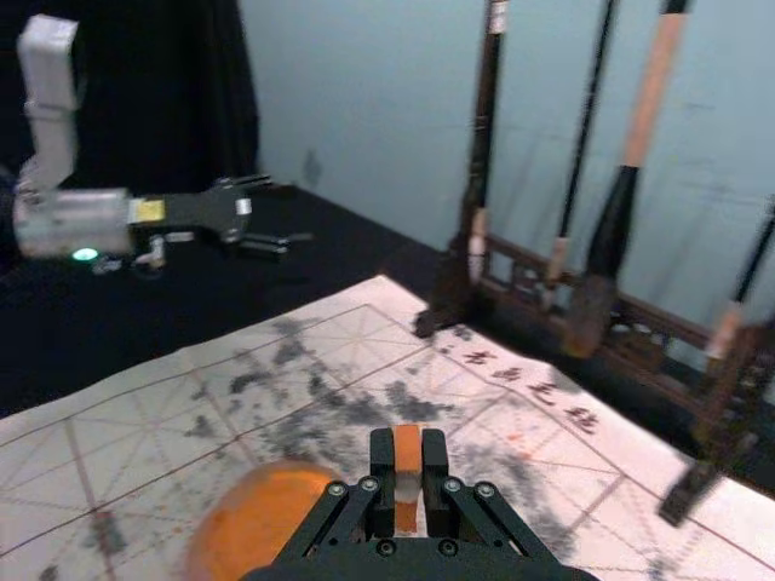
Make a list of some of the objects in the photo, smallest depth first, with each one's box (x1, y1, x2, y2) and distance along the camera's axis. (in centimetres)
1. calligraphy brush: [706, 196, 775, 363]; 27.9 cm
2. dark wooden brush rack: [417, 235, 775, 525]; 28.4 cm
3. calligraphy brush: [563, 0, 690, 358]; 32.9 cm
4. calligraphy brush: [464, 0, 507, 284]; 37.8 cm

